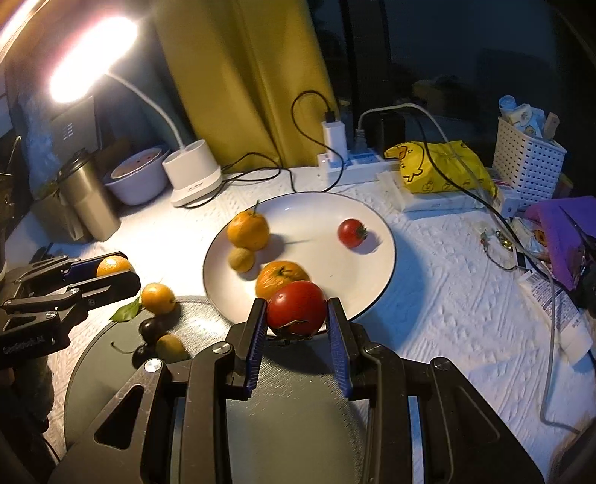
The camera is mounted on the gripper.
Estimate the distance between the camera and the spot at column 199, row 95.
A) 31 cm
B) 63 cm
Answer: A)
Where along the depth axis is the red tomato at column 296, row 313, counting from the camera?
A) 11 cm
B) 7 cm
Answer: A)
Which is the closer of the two, the plate at column 374, row 275 or the curtain at column 239, row 80?
A) the curtain
B) the plate
Answer: B)
Tell me the distance from the camera to the spot at column 203, row 181.
A) 10 cm
B) 37 cm
C) 20 cm
Answer: B)
Need depth of the spot at column 228, row 301 from the camera.
A) 13 cm
B) 7 cm
C) 19 cm
D) 9 cm
Answer: C)
I'd like the distance from the camera to the spot at column 349, row 305.
A) 50 cm
B) 30 cm
C) 84 cm
D) 18 cm
Answer: D)
I need to know which is nearer the camera, the spot at column 159, row 116 or the spot at column 254, row 251.
A) the spot at column 254, row 251
B) the spot at column 159, row 116
Answer: A)
For the log: distance between the red tomato at column 296, row 313 and the plate at column 374, row 275?
A) 40 cm
B) 21 cm
C) 11 cm
Answer: C)
